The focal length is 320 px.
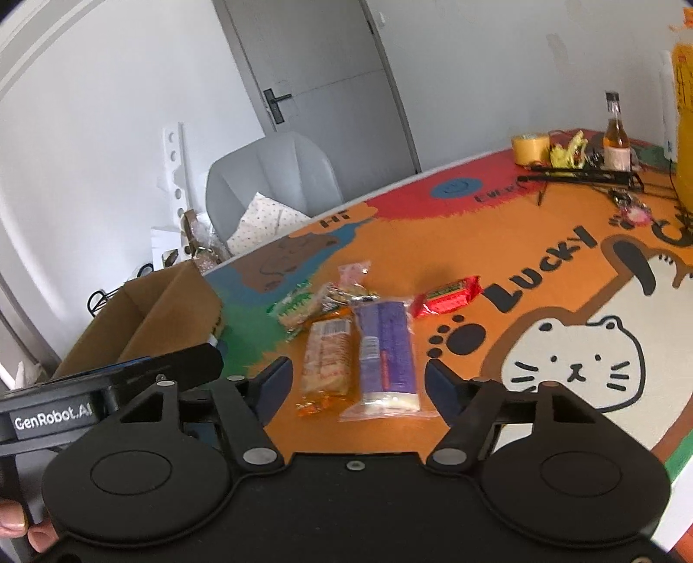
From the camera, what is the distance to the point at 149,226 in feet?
5.73

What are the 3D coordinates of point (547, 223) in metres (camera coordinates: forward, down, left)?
(0.349, -0.078, -0.239)

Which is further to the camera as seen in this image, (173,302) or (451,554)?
(173,302)

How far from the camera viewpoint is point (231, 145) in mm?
1692

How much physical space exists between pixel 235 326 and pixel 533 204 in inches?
17.18

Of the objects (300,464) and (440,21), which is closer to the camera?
(300,464)

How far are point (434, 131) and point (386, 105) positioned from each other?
41.4 centimetres

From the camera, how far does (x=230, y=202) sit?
3.457ft

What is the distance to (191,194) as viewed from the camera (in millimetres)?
1725

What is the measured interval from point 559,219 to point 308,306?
32.4cm

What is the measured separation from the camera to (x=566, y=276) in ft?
0.88

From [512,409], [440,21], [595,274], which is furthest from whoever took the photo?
[440,21]

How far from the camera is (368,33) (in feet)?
5.09

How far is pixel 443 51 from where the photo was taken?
112.3 cm

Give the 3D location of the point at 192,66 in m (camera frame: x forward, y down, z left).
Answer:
(1.380, -1.281, 0.955)

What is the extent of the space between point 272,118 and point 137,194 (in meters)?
0.97

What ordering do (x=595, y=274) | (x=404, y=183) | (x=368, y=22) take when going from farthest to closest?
(x=368, y=22), (x=404, y=183), (x=595, y=274)

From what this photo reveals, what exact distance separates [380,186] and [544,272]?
1.91m

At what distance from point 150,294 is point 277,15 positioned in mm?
1894

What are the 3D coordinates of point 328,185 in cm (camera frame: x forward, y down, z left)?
(105.6, -33.9, 9.1)

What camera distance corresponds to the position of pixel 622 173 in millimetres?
356

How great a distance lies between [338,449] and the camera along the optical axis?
0.21 meters

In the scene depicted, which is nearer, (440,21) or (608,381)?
(608,381)
